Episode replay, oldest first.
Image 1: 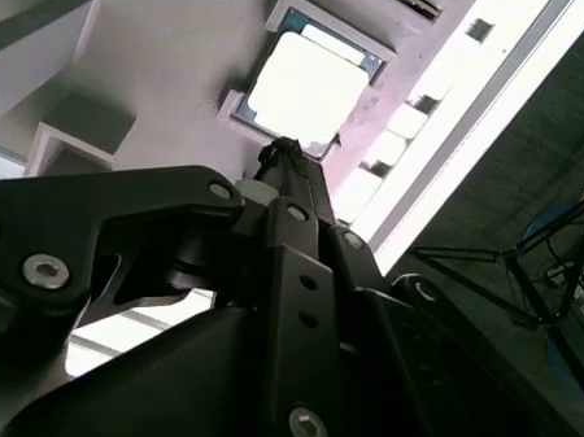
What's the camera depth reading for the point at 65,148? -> 24.8 cm
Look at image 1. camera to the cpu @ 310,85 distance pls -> 22.3 cm
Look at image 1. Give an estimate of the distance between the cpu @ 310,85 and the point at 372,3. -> 4.3 cm
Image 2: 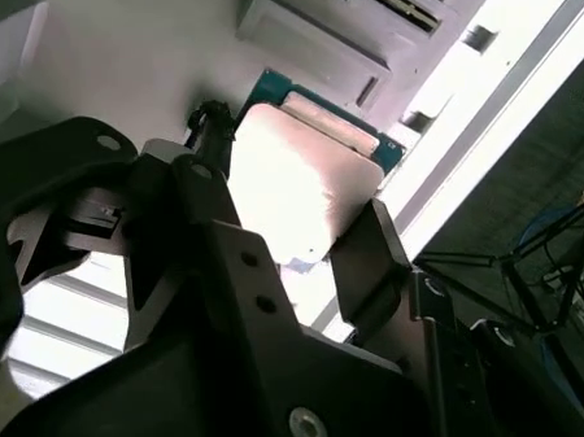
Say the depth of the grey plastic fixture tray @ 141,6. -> 18.7 cm
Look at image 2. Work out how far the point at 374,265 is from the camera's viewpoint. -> 14.0 cm
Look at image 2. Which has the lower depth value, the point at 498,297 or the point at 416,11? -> The point at 416,11
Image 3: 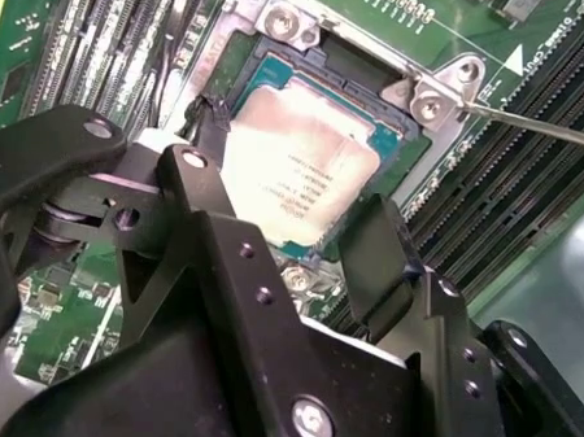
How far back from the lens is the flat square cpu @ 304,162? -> 14.8 cm
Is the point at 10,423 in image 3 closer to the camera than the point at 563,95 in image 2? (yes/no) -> Yes
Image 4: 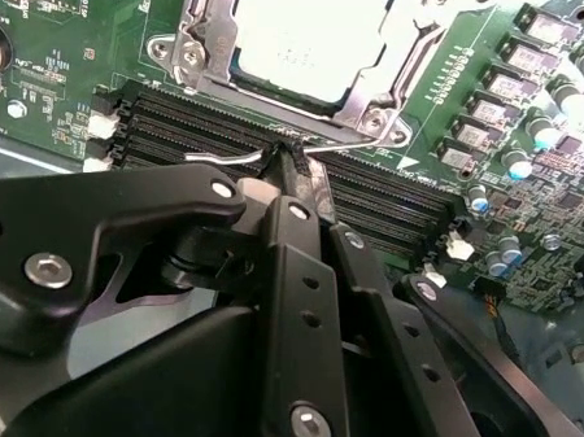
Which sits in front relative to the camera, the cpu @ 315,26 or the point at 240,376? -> The point at 240,376
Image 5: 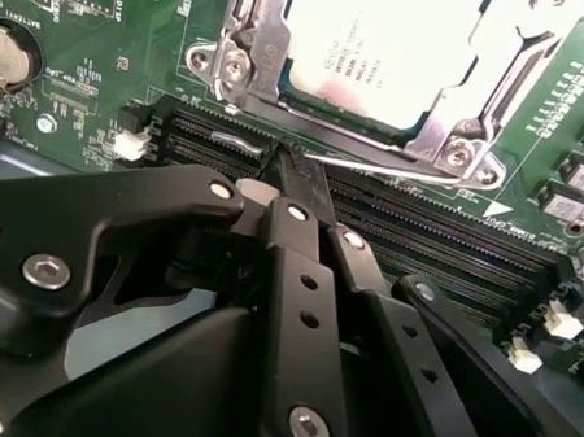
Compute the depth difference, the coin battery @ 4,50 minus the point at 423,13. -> 3.5 cm
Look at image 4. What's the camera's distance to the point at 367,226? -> 22.7 cm
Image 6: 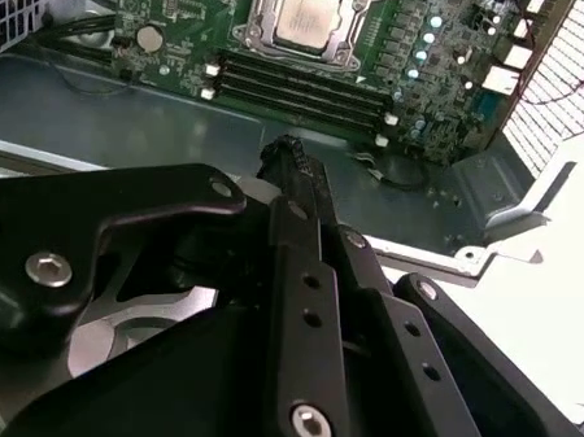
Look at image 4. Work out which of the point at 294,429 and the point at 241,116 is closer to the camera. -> The point at 294,429
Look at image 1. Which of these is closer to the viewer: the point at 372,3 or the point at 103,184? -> The point at 103,184
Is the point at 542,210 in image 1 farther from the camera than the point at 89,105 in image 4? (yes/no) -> Yes
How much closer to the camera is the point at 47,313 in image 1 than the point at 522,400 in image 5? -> 3.0 cm
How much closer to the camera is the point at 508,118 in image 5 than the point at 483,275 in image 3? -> 3.6 cm
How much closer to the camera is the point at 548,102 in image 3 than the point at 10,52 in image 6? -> 25.3 cm
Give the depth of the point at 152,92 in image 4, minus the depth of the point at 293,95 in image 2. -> 5.6 cm
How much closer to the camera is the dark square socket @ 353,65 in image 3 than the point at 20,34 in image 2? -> 3.7 cm
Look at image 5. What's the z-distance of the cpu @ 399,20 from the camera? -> 13.2 cm
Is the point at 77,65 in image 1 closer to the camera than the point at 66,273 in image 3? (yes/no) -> No
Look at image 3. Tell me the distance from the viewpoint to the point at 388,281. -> 13.1 cm
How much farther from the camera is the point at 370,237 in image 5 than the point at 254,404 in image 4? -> 11.0 cm
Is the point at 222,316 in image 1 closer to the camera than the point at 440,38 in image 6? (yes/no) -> Yes
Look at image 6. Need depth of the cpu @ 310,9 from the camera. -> 37.9 cm
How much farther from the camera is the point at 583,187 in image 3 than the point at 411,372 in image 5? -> 7.7 cm
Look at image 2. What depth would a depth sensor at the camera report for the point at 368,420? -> 7.8 cm
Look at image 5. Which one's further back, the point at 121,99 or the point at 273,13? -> The point at 121,99
